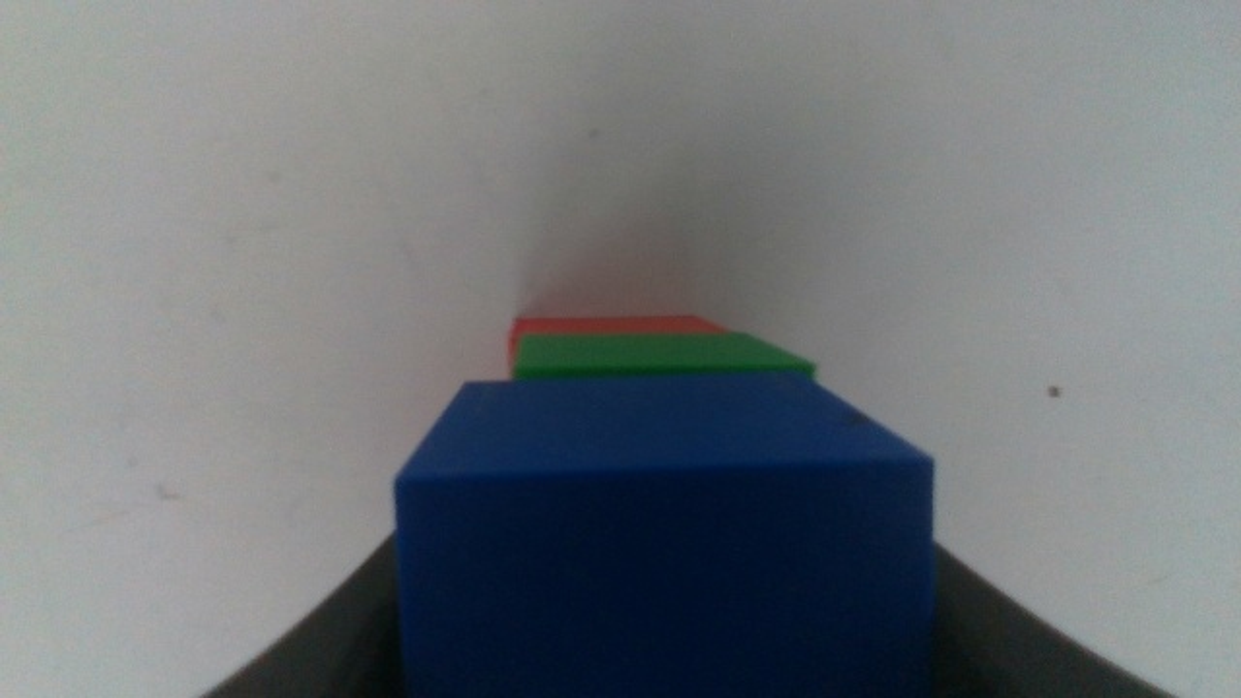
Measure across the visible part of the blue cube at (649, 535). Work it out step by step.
Physical size ~ 5.5 cm
Opposite edges: (398, 535), (931, 535)
Size in pixels = 931 - 398 = 533 px
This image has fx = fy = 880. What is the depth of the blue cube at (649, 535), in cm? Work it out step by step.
Distance = focal length * physical size / size in pixels = 880 * 5.5 / 533 = 9.1 cm
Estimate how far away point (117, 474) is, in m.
0.229
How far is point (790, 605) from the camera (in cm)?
8.9
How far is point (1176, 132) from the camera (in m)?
0.251
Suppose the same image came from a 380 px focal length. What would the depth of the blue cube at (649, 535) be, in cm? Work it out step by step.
Distance = focal length * physical size / size in pixels = 380 * 5.5 / 533 = 3.9 cm
